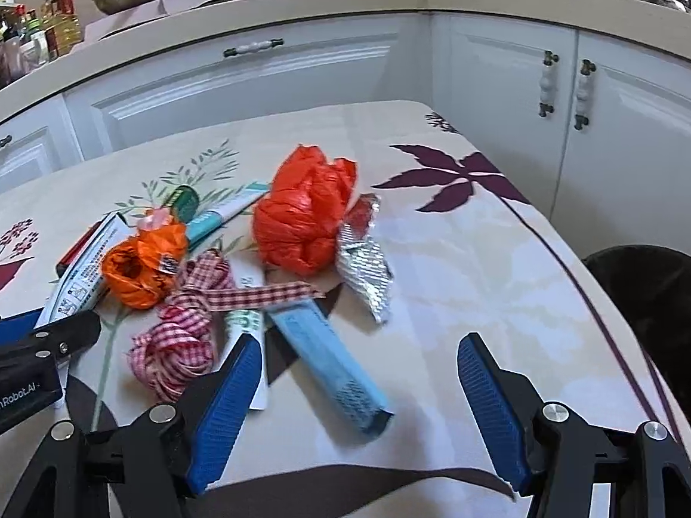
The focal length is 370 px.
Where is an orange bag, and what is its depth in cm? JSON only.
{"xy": [298, 219], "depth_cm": 18.1}
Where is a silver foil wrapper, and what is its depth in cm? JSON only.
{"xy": [364, 270], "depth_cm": 17.5}
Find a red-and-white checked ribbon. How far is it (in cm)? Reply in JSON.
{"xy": [175, 351], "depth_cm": 12.5}
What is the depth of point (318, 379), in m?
0.14
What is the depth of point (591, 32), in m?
0.40
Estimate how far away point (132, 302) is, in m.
0.17
